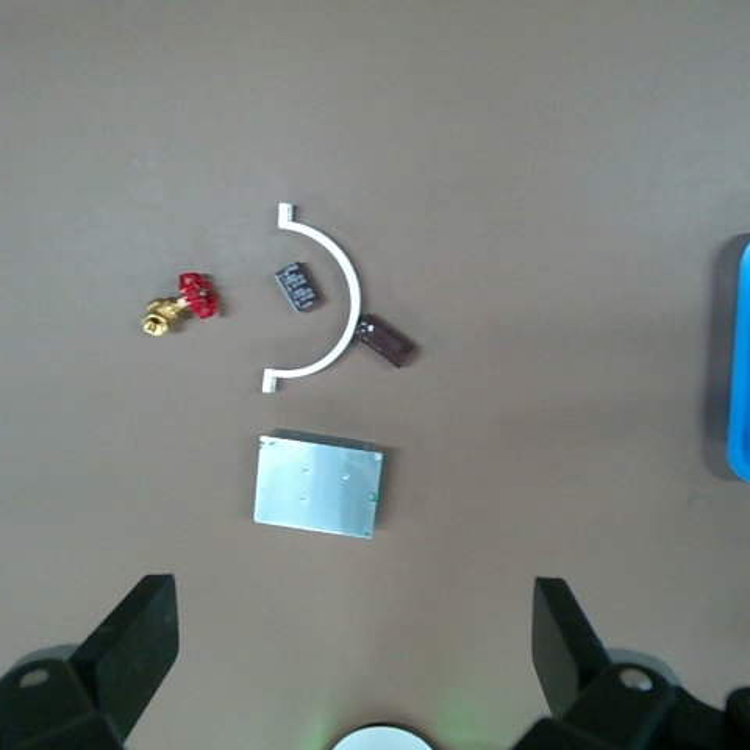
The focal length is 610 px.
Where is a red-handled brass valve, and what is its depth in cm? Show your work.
Location: (197, 297)
Edge pixels: (147, 313), (213, 289)
Size in the image = sqrt((213 - 147)^2 + (313 - 289)^2) = 70 px
True size ≈ 7.3 cm
Depth = focal length * true size / size in the image = 610 * 7.3 / 70 = 63.6 cm
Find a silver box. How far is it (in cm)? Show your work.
Location: (316, 480)
Edge pixels: (258, 474), (378, 491)
Size in the image = sqrt((378 - 258)^2 + (491 - 474)^2) = 121 px
True size ≈ 13.0 cm
Depth = focal length * true size / size in the image = 610 * 13.0 / 121 = 65.5 cm
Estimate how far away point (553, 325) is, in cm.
64.2
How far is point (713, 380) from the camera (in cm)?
64.5
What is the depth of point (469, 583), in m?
0.700
